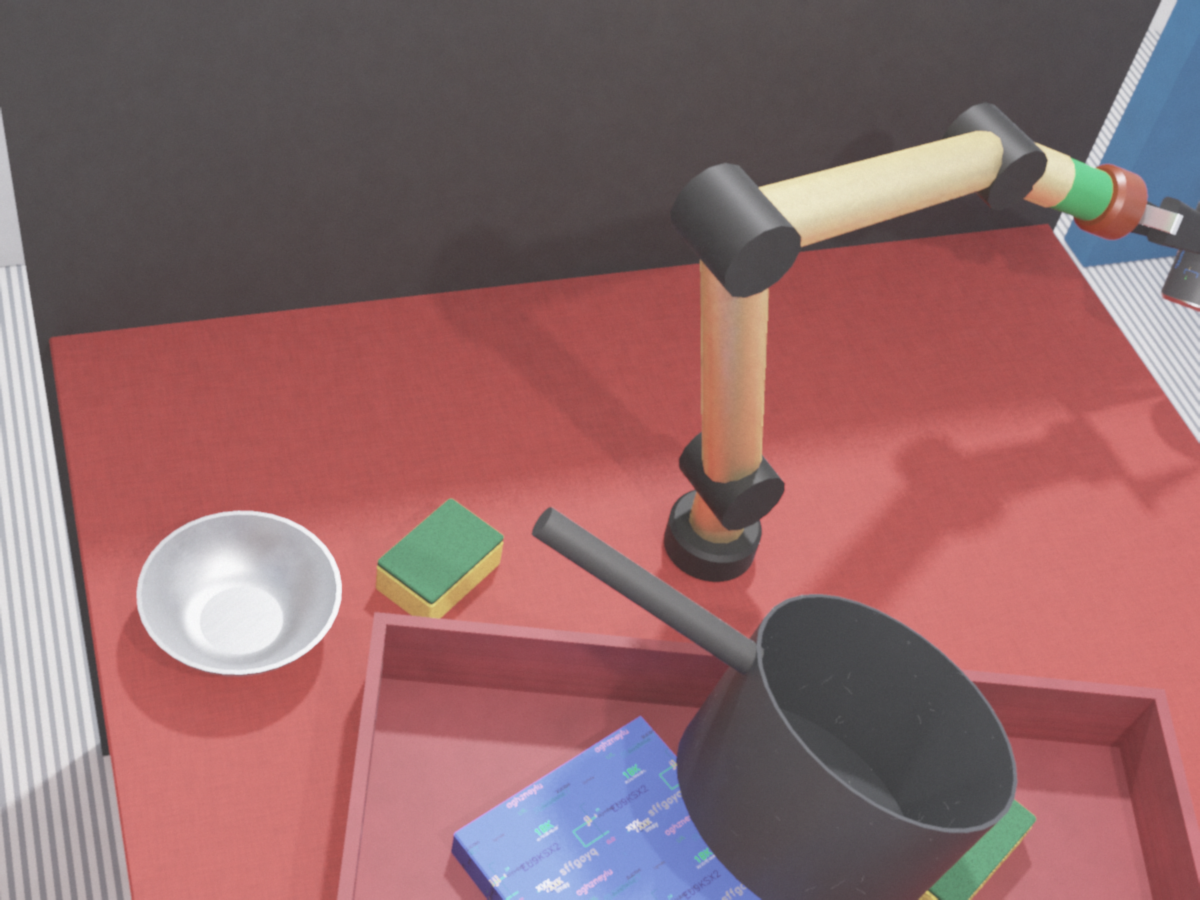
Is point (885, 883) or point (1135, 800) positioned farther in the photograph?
point (1135, 800)

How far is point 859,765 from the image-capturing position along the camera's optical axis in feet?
3.979

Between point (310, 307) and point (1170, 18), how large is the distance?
1.600 m

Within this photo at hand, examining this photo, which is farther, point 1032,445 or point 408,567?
point 1032,445

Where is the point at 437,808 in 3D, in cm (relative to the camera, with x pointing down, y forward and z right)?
(25.7, 118.2, -11.6)

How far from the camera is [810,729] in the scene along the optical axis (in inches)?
47.94

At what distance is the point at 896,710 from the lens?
47.06 inches

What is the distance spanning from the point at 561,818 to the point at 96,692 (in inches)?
34.21

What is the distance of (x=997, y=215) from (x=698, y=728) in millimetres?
798

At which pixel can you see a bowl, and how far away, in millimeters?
[239, 593], 1276 millimeters

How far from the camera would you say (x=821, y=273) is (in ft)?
5.332

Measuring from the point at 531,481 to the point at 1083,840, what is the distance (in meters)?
0.523

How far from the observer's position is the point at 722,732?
1.075 meters

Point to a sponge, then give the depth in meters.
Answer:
[439, 561], 1.283 meters

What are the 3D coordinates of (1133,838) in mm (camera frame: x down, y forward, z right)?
(294, 1251, 404)

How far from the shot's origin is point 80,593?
170.3 centimetres

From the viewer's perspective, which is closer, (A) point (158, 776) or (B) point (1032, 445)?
(A) point (158, 776)

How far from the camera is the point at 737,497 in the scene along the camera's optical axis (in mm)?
1269

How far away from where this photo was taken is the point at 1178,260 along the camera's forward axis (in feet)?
4.862
